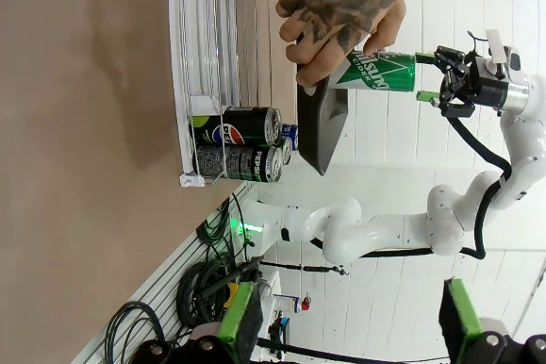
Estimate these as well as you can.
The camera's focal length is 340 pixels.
Sanity check: how long is the can at 246,124 really in inches?
5.3 in.

Measure the width of the can at 246,124 from the image. Use inches.
2.1 in.

Say the depth of the can at 246,124. Use inches.
18.7 in.

